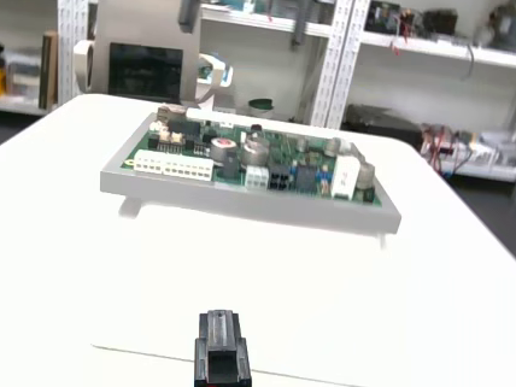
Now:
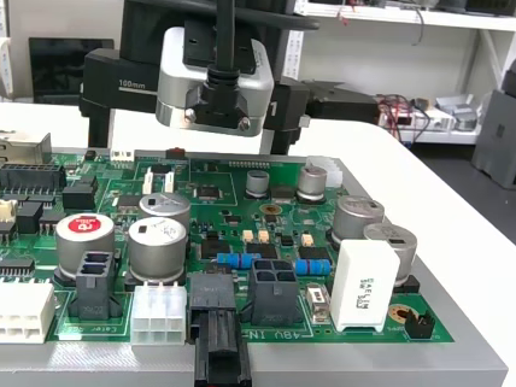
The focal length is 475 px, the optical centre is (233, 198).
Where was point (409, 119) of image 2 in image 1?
[451, 150]
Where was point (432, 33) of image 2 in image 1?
[481, 69]
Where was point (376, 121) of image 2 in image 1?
[418, 147]
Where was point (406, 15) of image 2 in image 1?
[457, 50]
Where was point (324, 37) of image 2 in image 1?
[376, 66]
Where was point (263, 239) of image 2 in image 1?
[301, 165]
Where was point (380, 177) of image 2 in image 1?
[399, 181]
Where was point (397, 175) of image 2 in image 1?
[414, 181]
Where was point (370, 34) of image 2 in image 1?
[421, 65]
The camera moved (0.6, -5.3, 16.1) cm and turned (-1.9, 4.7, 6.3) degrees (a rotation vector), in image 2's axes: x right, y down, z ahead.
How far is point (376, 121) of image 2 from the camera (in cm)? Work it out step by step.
Match in image 1: (418, 147)
Lens distortion: small
With the camera's turn undone = (418, 147) rotated by (1.9, -4.7, -6.3) degrees = (368, 115)
Shift in x = 368 - 376 = -8 px, too small to triangulate
Depth by eye ≈ 258.0 cm
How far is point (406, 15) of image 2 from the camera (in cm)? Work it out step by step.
Match in image 1: (457, 50)
Lens distortion: small
With the camera's turn undone = (457, 50) rotated by (1.9, -4.7, -6.3) degrees = (396, 17)
Shift in x = 396 - 406 = -10 px
Pixels from centre = 396 - 233 = 163 px
Depth = (focal length * move right - pixels from centre * move ahead) / shift = (475 * 0.6 - 163 * 16.1) / (-10) = (285 - 2624.3) / (-10) = -2339.3 / (-10) = 233.9 cm
